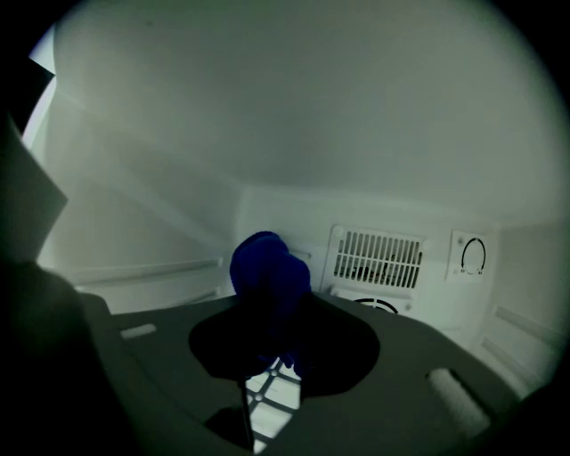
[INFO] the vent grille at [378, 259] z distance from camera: 11 cm
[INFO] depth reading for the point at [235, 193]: 16 cm
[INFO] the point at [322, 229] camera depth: 13 cm
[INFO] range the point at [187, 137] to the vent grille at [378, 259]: 18 cm
